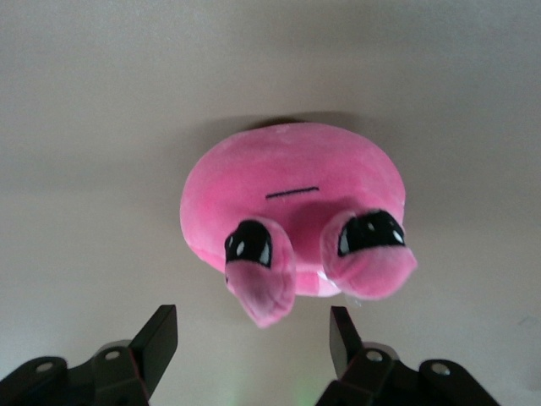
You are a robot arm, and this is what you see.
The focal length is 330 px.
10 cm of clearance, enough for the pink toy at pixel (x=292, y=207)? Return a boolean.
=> False
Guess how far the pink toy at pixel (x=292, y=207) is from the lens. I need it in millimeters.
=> Estimated at 211 mm.
